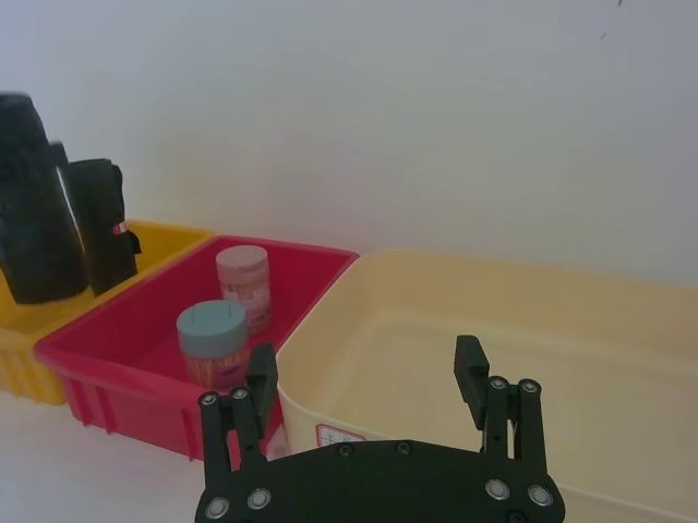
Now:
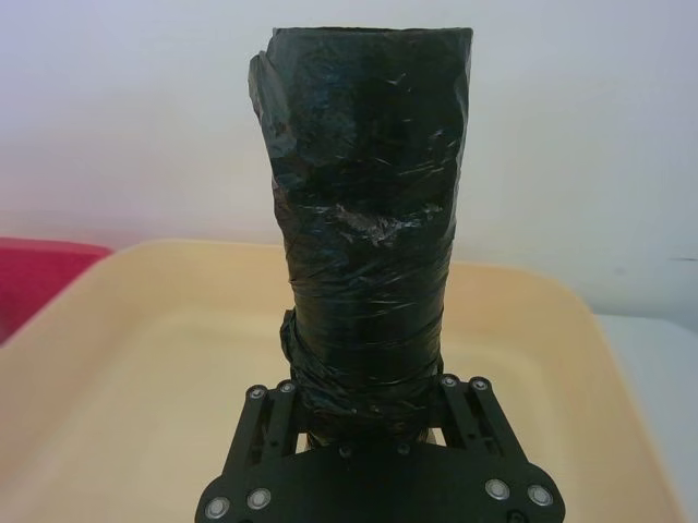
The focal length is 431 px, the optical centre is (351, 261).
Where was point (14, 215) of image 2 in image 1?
[264, 232]
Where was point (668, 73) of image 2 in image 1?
out of view
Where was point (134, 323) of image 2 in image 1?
[369, 315]
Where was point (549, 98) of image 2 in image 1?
out of view
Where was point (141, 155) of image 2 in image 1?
[381, 189]
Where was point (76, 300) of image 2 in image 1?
[348, 285]
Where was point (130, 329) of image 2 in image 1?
[366, 320]
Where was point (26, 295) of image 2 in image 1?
[283, 288]
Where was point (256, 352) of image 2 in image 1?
hidden
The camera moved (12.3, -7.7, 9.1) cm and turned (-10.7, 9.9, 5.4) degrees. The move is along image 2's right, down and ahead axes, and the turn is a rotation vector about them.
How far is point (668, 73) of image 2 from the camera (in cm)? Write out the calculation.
In image 1: out of view, so can't triangulate
Depth by eye ≈ 26.9 cm
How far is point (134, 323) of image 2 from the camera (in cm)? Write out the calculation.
In image 1: (369, 315)
Lens distortion: small
With the camera's turn undone = (369, 315) rotated by (10.7, -9.9, -5.4) degrees = (295, 236)
Parallax in x = 295 − 134 = 161 px
Pixels from centre = 295 − 351 = -56 px
Depth = (focal length × move right − pixels from centre × move ahead) ÷ parallax = (431 × 12.3 − (-56) × 9.1) ÷ 161 = (5301.3 − (-509.6)) ÷ 161 = 5810.9 ÷ 161 = 36.1 cm
